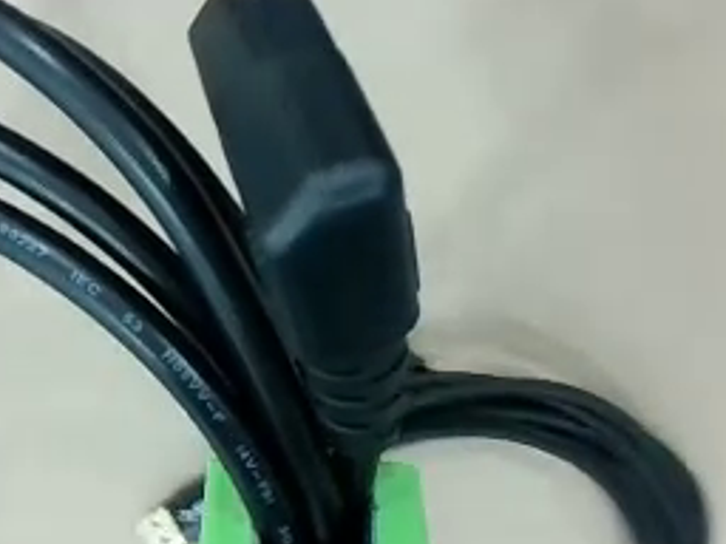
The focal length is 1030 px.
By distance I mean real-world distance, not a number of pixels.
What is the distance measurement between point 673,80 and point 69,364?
19.2 cm

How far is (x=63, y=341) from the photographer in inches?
11.61

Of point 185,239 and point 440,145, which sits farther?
point 440,145

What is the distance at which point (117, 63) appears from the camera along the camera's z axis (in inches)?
10.79

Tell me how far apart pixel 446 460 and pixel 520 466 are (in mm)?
22

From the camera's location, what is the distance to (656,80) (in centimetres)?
26.4

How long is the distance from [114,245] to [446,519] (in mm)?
200

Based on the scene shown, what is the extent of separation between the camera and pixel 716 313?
27.8 cm

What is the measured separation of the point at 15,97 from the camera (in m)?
0.28

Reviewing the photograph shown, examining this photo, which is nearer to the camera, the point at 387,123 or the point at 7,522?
the point at 387,123

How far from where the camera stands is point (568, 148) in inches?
10.66

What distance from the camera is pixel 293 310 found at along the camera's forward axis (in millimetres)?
109

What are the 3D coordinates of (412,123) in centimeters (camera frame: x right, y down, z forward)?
(1.4, -4.0, 27.2)

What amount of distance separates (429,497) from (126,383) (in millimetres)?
96

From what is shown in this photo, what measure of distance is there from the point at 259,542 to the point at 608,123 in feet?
0.58

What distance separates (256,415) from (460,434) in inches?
6.38

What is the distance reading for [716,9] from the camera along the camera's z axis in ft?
0.85

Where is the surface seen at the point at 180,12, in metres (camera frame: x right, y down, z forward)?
(-0.049, -0.071, 0.270)

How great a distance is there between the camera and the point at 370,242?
10.4cm

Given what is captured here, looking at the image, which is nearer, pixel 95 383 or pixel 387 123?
pixel 387 123

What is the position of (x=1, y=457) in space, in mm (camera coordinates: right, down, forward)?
(-114, 60, 308)

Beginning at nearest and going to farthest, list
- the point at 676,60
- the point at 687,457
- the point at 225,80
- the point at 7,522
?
the point at 225,80, the point at 676,60, the point at 687,457, the point at 7,522

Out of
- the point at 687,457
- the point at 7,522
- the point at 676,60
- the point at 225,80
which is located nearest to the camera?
the point at 225,80
